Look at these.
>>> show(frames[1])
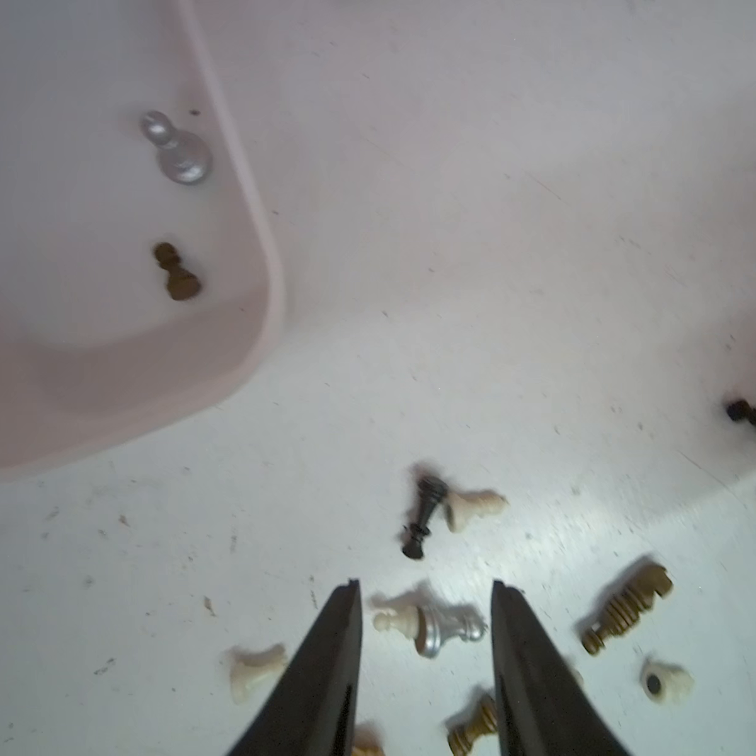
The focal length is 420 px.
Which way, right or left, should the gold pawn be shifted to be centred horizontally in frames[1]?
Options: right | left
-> left
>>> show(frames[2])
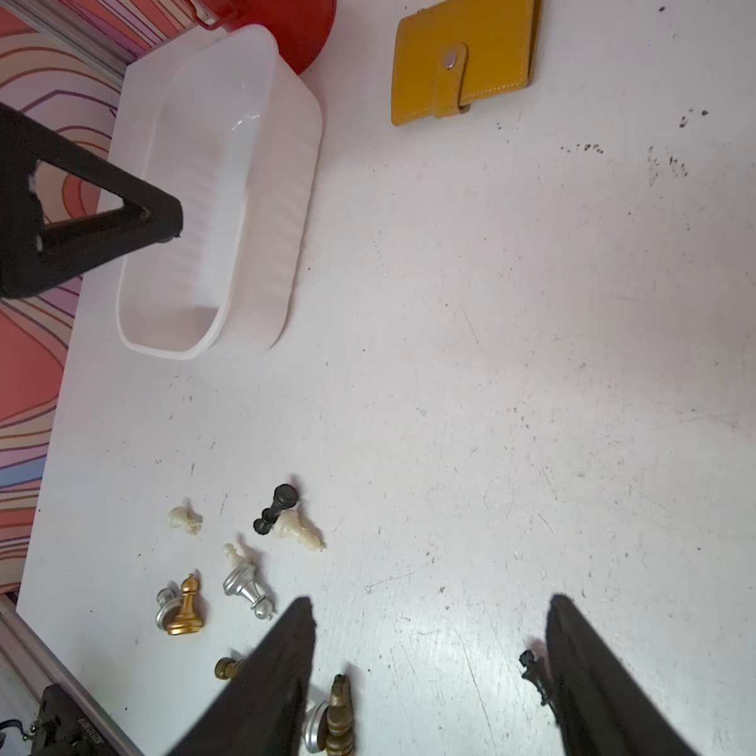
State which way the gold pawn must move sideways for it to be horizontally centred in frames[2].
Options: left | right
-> right
